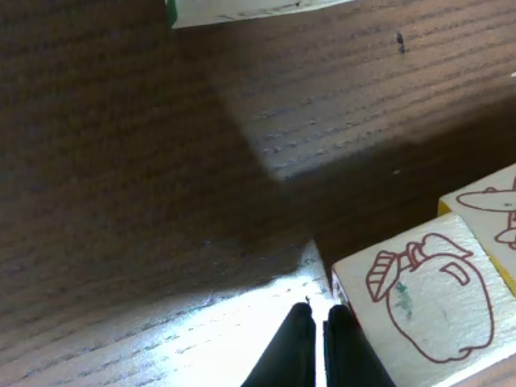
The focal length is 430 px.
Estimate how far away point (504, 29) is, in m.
0.11
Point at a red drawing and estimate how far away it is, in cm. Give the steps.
Location: (406, 275)
Edges: (407, 243), (459, 359)
Span in the image = sqrt((459 - 407)^2 + (359 - 243)^2) = 127 px
Physical span ≈ 2.4 cm
Depth = focal length * physical span / span in the image = 430 * 2.4 / 127 = 8.1 cm
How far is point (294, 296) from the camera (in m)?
0.11
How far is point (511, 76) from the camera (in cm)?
11.5
